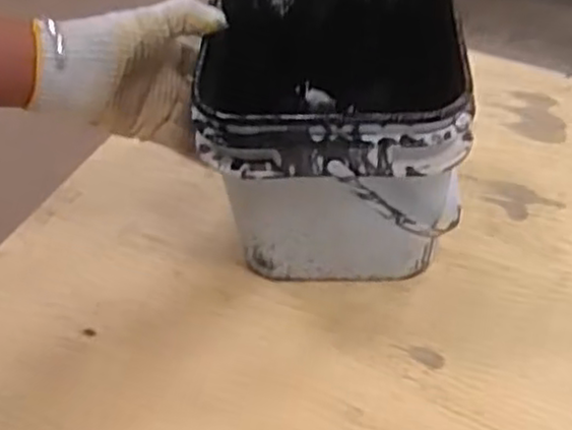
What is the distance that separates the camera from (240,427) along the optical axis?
0.568m

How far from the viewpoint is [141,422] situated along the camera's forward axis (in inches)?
22.68

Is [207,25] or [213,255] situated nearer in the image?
[207,25]

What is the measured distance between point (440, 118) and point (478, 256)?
0.689 ft

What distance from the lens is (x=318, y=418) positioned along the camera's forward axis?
22.27 inches

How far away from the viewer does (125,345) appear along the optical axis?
2.049 feet

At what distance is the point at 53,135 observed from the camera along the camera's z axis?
5.386ft

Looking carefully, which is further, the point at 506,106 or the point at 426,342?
the point at 506,106

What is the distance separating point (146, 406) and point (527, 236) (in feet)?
1.196

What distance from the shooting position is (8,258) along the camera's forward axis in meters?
0.704

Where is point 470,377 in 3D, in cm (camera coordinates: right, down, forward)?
(14.8, 13.0, 57.2)

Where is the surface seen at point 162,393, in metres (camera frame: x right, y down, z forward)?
(-0.097, 0.141, 0.591)

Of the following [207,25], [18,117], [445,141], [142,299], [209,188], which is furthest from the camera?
[18,117]

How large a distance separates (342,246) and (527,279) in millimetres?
173

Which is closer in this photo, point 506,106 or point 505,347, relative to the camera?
point 505,347

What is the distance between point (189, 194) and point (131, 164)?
75 millimetres

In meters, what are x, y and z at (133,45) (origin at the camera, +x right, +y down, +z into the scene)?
(-0.114, -0.128, 0.547)

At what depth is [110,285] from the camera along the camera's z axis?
66.5 centimetres

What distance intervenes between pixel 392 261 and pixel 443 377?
0.105 m

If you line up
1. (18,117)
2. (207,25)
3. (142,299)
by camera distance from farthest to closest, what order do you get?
(18,117), (142,299), (207,25)

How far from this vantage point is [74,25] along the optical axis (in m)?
0.530

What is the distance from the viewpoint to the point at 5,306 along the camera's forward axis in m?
0.665

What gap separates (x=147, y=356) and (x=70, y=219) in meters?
0.181
